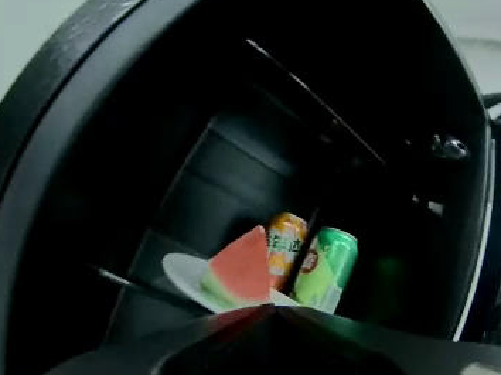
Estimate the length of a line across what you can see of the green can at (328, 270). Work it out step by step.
Physical size ≈ 6.4 cm
Edge pixels: (303, 260), (349, 278)
Apparent size = √((349 − 303)² + (278 − 260)²) = 49 px
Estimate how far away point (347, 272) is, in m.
0.26
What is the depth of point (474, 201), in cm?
20.2
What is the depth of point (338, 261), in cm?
25.6
